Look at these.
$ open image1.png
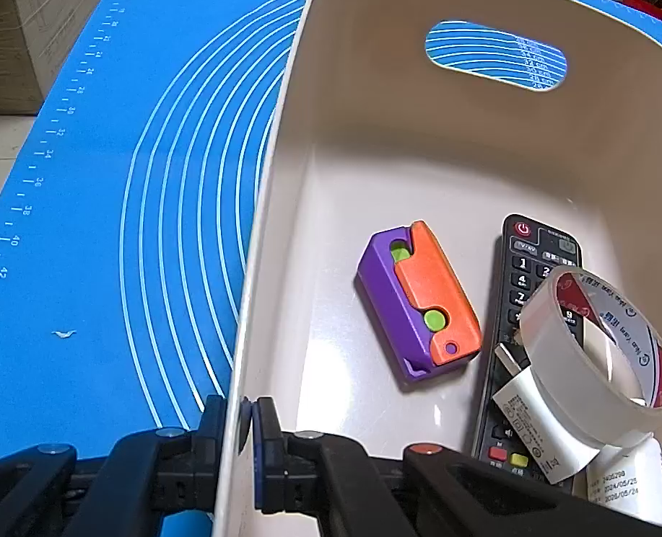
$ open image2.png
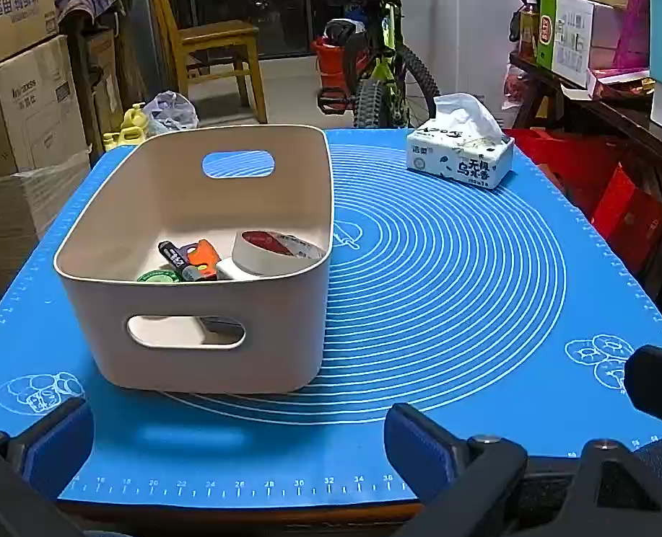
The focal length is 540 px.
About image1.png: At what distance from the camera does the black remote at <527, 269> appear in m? The estimated depth of the black remote at <527, 269> from the camera is 0.256 m.
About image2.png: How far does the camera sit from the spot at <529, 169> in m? As far as I can tell, the spot at <529, 169> is 0.759 m from the camera.
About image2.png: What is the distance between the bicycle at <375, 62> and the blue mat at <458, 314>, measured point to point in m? The estimated distance from the blue mat at <458, 314> to the bicycle at <375, 62> is 0.963 m.
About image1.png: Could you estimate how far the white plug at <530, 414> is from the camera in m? Relative to the camera, the white plug at <530, 414> sits at a depth of 0.193 m.
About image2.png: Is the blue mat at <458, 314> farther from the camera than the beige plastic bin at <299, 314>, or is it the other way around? Between the beige plastic bin at <299, 314> and the blue mat at <458, 314>, the one that lies farther from the camera is the blue mat.
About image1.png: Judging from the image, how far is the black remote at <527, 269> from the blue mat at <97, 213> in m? The distance separating the black remote at <527, 269> and the blue mat at <97, 213> is roughly 0.218 m.
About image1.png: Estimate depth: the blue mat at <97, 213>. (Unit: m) The distance from the camera to the blue mat at <97, 213> is 0.254 m.
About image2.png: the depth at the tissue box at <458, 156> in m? The range from the camera to the tissue box at <458, 156> is 0.696 m.
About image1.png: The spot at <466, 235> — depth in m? The spot at <466, 235> lies at roughly 0.285 m from the camera.
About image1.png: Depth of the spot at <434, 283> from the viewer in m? Seen from the camera, the spot at <434, 283> lies at a depth of 0.239 m.
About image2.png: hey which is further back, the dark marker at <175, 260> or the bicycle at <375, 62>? Comparing the bicycle at <375, 62> and the dark marker at <175, 260>, the more distant object is the bicycle.
